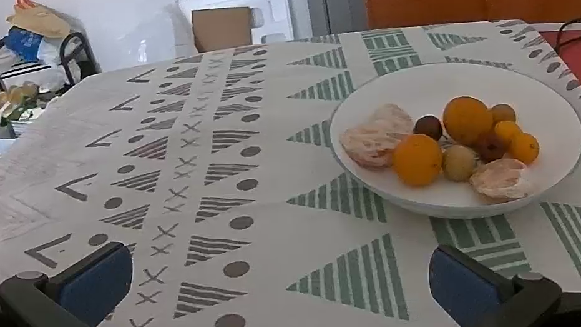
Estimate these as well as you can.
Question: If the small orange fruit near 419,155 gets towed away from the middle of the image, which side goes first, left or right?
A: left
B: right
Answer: B

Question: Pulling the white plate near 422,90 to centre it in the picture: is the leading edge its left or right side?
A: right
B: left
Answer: B

